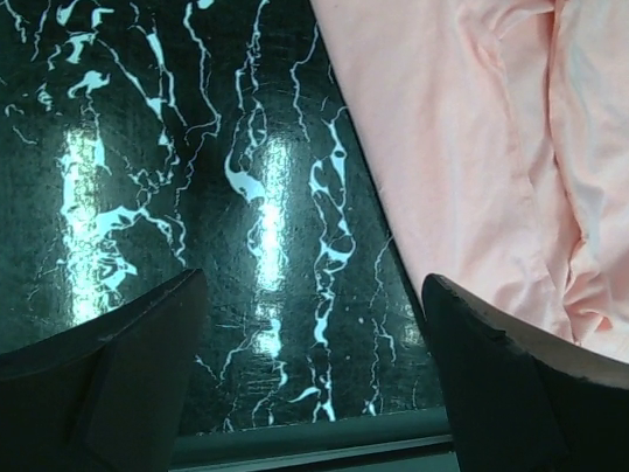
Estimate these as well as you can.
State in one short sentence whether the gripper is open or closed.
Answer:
The gripper is open.
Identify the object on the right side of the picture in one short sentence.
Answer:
It is a piece of light pink fabric with some folds in it.
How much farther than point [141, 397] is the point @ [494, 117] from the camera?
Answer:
Depth difference is 22.6 centimeters.
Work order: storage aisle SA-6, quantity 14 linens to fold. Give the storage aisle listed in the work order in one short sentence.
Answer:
The storage aisle listed is SA-6.
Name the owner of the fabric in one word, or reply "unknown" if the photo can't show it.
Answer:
Unknown
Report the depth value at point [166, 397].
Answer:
Close to 11.3 centimeters.
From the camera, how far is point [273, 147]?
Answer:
28.5 centimeters or so.
